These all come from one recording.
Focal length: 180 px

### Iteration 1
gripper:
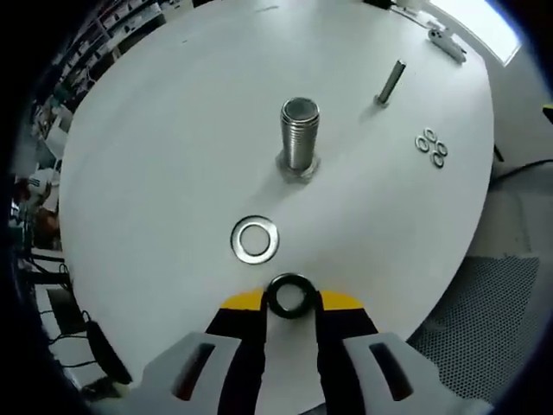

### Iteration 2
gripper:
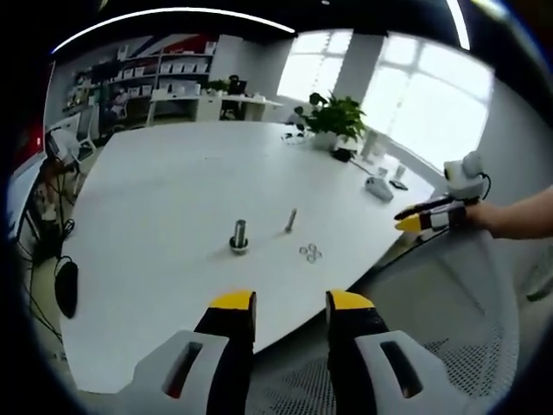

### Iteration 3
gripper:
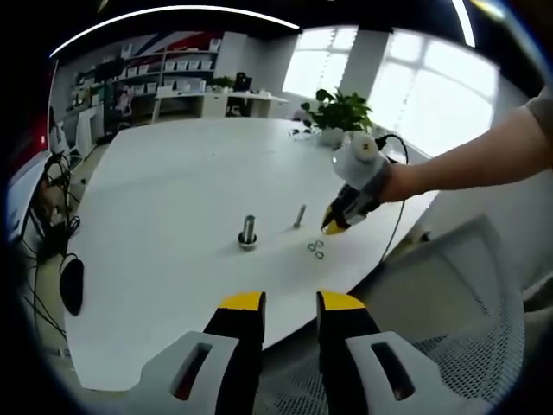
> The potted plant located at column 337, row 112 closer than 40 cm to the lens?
no
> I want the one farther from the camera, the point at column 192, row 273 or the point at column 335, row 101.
the point at column 335, row 101
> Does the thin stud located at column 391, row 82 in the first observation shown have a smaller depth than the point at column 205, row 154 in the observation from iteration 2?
yes
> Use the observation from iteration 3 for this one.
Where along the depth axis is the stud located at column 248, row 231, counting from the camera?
31 cm
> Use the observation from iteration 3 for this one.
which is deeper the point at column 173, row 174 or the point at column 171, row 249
the point at column 173, row 174
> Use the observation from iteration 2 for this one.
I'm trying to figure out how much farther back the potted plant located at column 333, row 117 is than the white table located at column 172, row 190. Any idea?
47 cm
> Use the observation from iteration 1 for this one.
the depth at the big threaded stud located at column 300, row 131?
8 cm
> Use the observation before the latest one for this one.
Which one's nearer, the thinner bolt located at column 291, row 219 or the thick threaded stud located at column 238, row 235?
the thick threaded stud
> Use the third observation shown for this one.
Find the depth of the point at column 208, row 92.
247 cm
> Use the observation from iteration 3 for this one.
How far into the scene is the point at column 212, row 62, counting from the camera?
331 cm
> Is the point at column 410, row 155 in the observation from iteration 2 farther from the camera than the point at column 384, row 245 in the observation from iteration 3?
yes
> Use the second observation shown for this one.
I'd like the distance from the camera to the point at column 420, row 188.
118 cm
